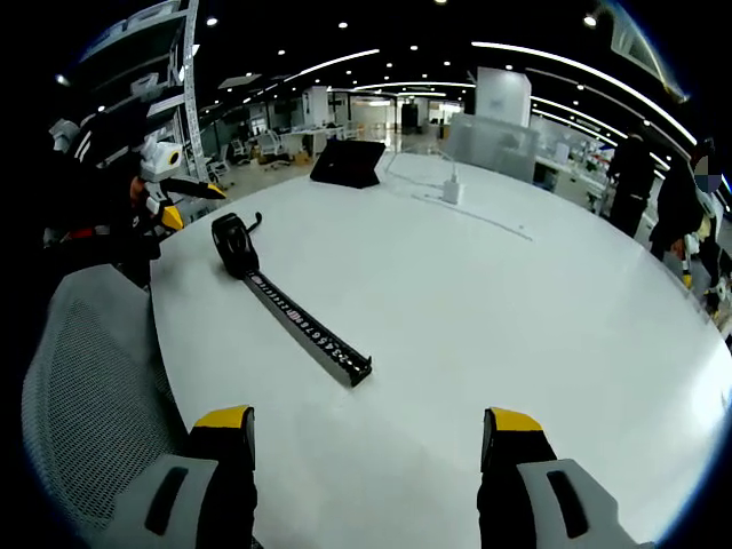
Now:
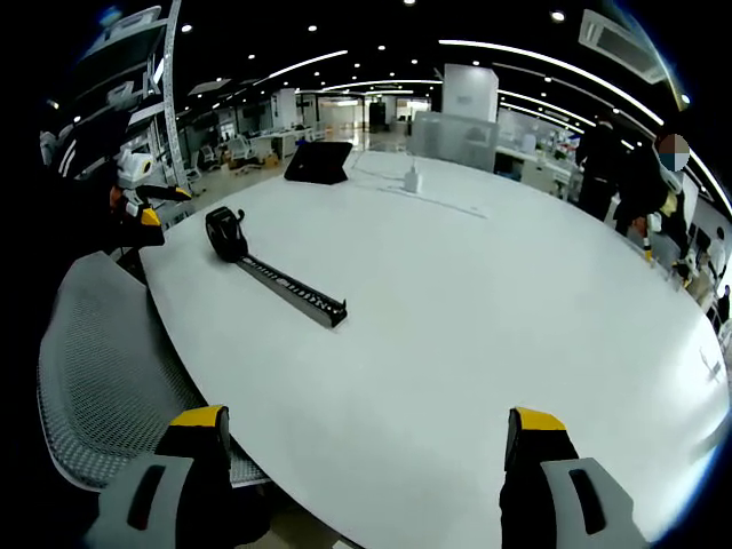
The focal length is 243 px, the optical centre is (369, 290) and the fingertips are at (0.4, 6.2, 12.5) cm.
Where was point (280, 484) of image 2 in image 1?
out of view
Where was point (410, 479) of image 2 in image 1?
out of view
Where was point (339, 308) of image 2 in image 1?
[362, 364]
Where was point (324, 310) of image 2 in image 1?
[342, 365]
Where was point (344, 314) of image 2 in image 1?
[368, 371]
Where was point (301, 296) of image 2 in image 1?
[315, 341]
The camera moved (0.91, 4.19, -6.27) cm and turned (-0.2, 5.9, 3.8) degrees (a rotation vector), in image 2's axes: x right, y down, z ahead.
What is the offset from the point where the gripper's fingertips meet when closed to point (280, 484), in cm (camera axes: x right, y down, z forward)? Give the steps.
Match in image 1: out of view, so can't triangulate
Depth by eye ≈ 13.3 cm
Right of the camera ≈ -6.9 cm
Down from the camera ≈ 15.0 cm
Offset = (right, down, depth) − fingertips = (-6.9, 15.0, 13.3) − (0.4, 6.2, 12.5) = (-7.3, 8.8, 0.8) cm
Would the fingertips close on that exact spot? no
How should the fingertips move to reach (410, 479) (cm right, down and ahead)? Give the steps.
Match in image 1: out of view, so can't triangulate
Depth by eye ≈ 14.2 cm
Right of the camera ≈ 3.1 cm
Down from the camera ≈ 14.5 cm
Offset = (right, down, depth) − fingertips = (3.1, 14.5, 14.2) − (0.4, 6.2, 12.5) = (2.7, 8.3, 1.7) cm
Would the fingertips close on that exact spot? no
